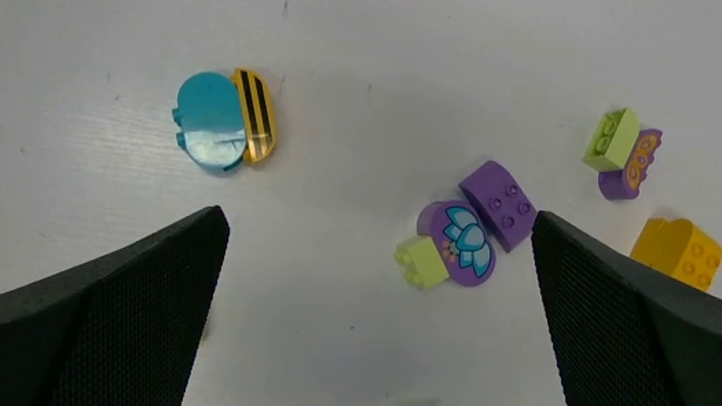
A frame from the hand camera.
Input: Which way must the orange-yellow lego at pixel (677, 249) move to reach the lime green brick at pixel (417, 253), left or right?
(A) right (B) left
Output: B
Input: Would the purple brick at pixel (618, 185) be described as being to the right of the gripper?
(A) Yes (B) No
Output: A
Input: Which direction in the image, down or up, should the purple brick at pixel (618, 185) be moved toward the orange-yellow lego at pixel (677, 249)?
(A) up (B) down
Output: B
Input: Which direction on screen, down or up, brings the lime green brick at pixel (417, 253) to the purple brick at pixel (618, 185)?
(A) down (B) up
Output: B
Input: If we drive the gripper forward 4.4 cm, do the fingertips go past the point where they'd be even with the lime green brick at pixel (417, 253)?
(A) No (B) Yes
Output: A
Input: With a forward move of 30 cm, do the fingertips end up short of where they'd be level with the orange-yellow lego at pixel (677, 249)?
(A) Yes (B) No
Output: B
